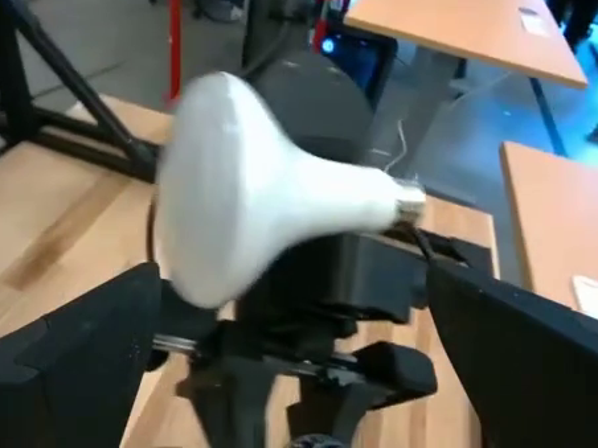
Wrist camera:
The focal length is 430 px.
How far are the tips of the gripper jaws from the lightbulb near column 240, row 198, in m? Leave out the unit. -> 0.045
